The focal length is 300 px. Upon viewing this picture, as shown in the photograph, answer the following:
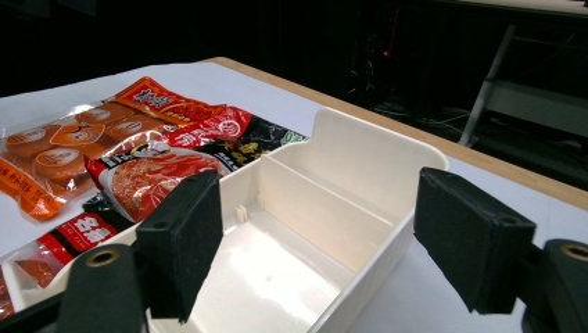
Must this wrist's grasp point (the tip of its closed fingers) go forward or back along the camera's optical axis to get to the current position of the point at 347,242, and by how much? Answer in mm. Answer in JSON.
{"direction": "forward", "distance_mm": 111}

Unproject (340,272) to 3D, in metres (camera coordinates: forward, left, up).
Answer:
(0.233, -0.037, -0.081)

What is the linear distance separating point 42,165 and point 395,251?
0.343 metres

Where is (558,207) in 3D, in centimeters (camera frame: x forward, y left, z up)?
(30.3, -27.0, -4.0)

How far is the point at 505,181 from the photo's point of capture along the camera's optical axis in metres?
0.338

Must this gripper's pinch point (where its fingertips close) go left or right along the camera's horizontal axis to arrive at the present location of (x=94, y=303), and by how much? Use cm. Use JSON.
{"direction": "left", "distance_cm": 4.4}

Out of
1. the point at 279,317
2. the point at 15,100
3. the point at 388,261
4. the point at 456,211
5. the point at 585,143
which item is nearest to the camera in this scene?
the point at 456,211

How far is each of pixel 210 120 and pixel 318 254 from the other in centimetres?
22.8

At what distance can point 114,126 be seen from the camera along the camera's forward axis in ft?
1.235

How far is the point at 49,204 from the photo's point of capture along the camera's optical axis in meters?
0.277

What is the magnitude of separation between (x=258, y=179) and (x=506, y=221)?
22.3cm

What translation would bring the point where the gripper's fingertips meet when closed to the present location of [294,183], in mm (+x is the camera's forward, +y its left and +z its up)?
(127, 8, -5)

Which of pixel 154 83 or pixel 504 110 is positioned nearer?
pixel 154 83

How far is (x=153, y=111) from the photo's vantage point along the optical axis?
43.2 centimetres

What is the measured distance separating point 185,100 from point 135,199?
0.259m

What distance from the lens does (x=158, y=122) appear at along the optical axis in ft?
1.289

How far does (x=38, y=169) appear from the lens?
0.301 m

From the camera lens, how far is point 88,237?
249 millimetres

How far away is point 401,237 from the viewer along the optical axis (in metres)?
0.170

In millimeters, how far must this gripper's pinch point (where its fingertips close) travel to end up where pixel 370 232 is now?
107

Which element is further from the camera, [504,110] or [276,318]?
[504,110]

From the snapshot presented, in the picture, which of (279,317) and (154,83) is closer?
(279,317)

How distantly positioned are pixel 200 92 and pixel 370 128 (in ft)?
1.221

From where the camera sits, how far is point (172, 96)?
0.482m

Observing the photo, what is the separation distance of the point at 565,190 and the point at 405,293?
26.8 centimetres

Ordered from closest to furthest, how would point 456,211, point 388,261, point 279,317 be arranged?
point 456,211 < point 388,261 < point 279,317

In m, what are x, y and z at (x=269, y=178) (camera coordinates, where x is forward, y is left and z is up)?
(0.260, 0.020, -0.009)
